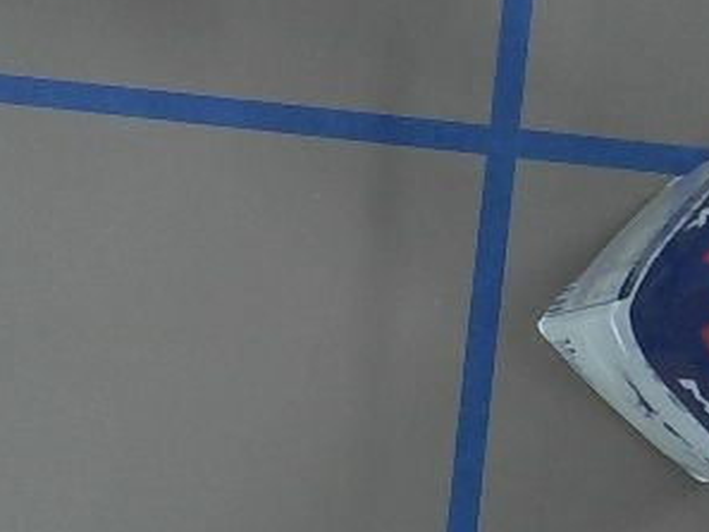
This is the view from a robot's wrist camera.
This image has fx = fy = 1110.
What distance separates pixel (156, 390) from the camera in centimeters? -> 36 cm.
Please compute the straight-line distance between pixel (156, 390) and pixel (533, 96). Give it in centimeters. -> 16 cm.
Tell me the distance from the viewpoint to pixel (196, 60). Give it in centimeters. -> 37 cm.
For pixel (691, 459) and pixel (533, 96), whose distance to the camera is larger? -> Pixel (533, 96).
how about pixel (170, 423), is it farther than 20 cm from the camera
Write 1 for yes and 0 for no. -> 1
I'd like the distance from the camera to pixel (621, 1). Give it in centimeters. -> 38 cm.
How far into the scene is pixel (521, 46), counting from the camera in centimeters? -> 38 cm.
